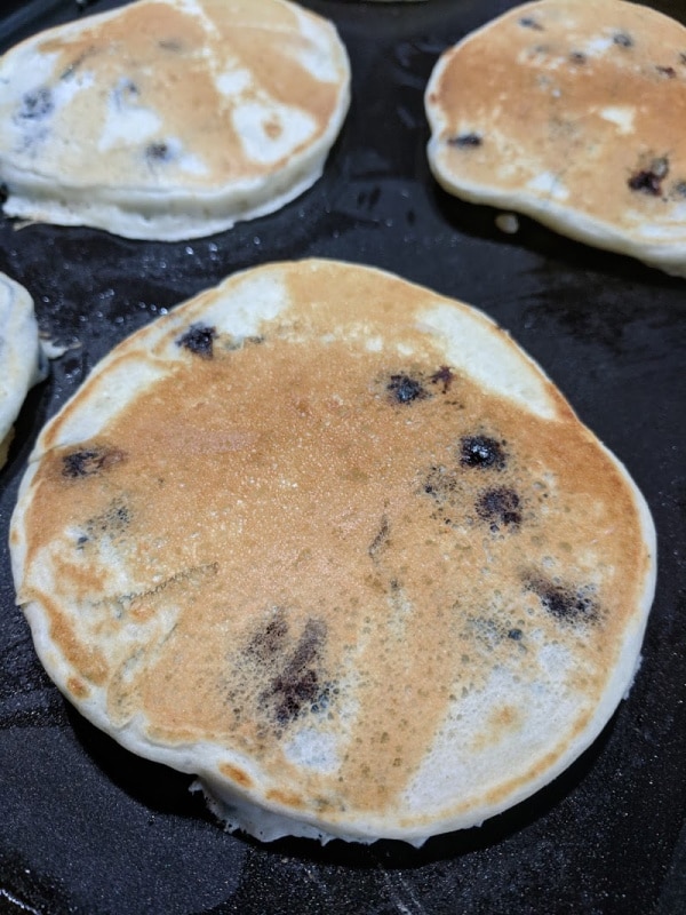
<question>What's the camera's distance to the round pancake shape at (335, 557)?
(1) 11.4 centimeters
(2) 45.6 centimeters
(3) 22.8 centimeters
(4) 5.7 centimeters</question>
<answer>3</answer>
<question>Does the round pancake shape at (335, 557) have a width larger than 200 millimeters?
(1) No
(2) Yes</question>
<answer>1</answer>
